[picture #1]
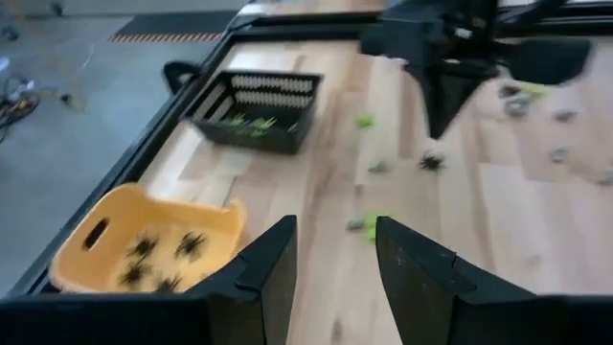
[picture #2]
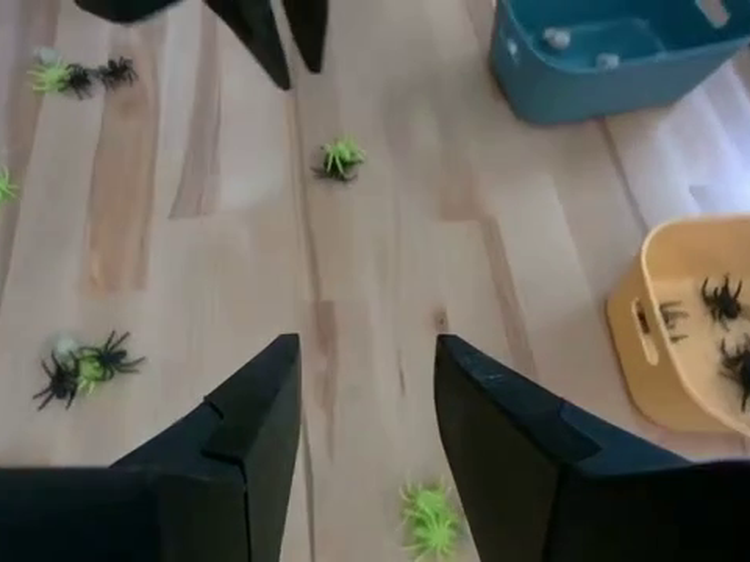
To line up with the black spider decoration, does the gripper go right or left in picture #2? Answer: right
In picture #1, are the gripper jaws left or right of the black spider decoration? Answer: right
